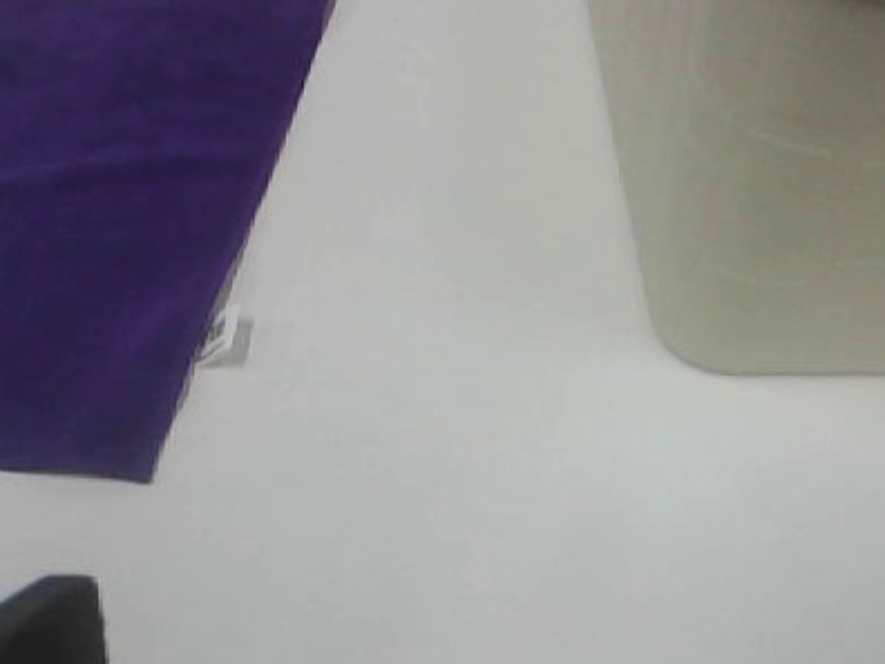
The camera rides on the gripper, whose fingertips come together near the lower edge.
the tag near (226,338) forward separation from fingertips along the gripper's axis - 31 cm.
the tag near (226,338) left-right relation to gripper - Left.
